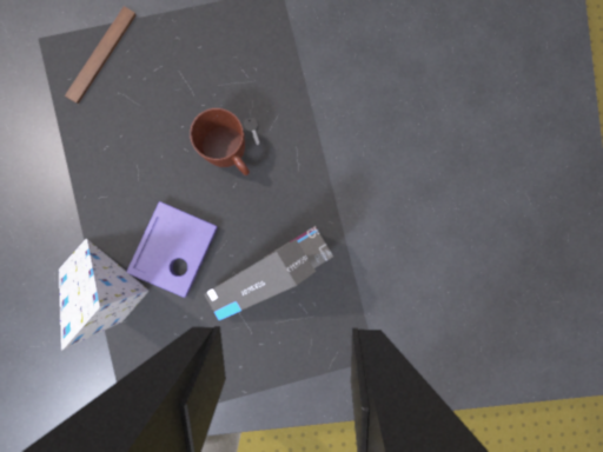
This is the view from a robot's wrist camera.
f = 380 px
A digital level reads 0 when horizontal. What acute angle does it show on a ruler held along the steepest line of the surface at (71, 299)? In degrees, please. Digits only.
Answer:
52
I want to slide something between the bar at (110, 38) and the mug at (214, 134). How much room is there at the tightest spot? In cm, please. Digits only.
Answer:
19.2
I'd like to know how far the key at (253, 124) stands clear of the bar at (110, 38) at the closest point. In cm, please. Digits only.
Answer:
23.3
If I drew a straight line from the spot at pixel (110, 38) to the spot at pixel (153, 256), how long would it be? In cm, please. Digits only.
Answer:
34.7
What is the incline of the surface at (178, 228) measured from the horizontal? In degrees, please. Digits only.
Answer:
0
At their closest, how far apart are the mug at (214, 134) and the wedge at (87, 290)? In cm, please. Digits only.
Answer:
20.7
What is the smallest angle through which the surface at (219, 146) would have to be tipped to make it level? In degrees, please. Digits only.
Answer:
0
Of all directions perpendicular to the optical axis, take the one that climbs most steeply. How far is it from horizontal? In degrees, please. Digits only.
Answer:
4
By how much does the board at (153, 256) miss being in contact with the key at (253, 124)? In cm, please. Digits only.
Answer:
14.3
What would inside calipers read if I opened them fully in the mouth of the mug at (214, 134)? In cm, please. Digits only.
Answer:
7.1
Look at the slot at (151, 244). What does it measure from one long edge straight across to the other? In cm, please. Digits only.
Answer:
2.0
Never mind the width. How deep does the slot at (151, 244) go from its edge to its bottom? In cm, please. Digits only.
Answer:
0.4
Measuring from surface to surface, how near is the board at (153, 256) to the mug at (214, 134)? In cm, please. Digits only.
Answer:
8.4
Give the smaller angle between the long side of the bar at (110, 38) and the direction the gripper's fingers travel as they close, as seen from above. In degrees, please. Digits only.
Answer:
60
